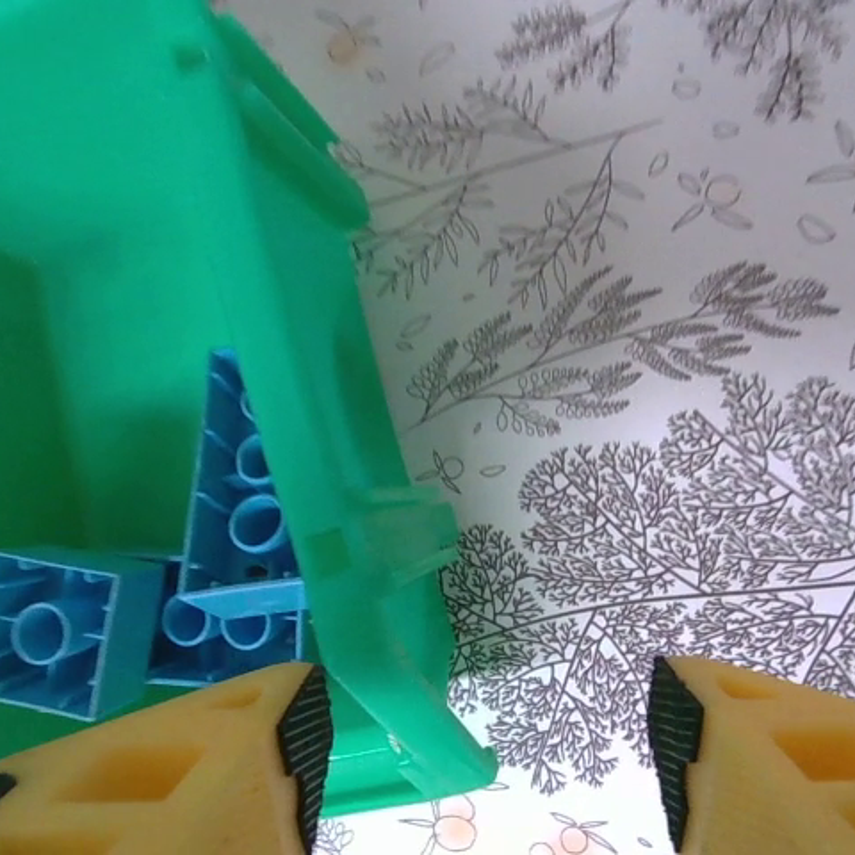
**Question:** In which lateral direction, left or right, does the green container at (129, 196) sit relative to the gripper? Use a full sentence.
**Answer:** Horizontally, the green container at (129, 196) is offset from the gripper to the left.

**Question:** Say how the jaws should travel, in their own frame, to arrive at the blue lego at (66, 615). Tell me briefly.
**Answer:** Move the gripper 3.8in left, 1.4in down and 2.2in forward.

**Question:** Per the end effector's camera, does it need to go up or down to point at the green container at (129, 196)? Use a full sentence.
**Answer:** To line up on the green container at (129, 196), the camera view shows the gripper should go up.

